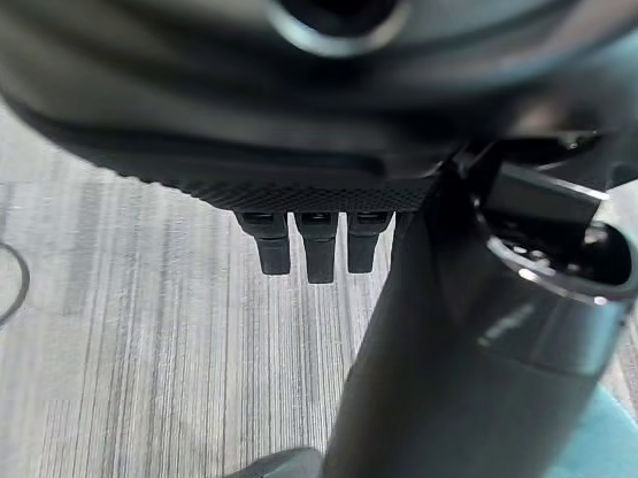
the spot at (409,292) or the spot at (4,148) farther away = the spot at (4,148)
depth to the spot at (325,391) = 0.563 metres
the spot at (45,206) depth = 0.620 metres
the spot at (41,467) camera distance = 0.515 metres
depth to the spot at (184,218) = 0.627 metres
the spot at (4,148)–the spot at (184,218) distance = 0.323 metres
